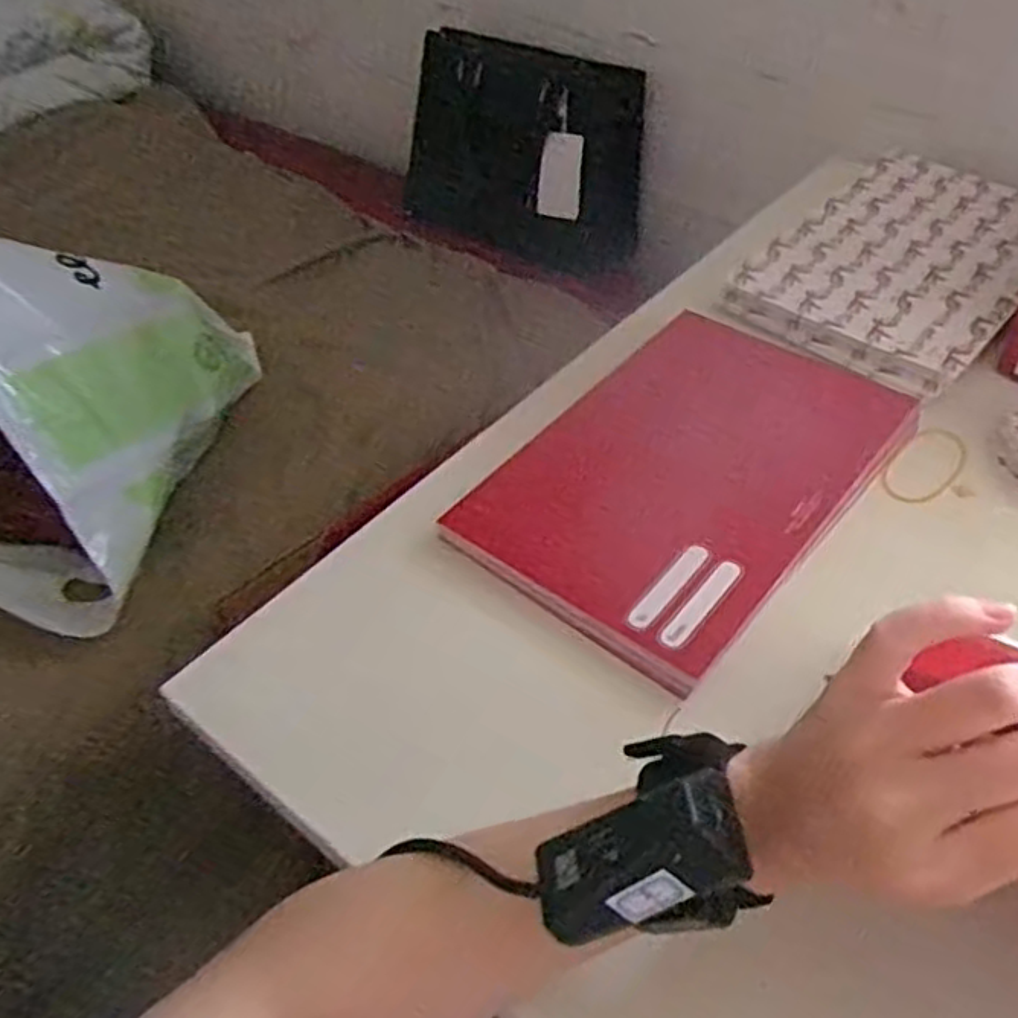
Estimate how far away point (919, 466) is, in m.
0.557
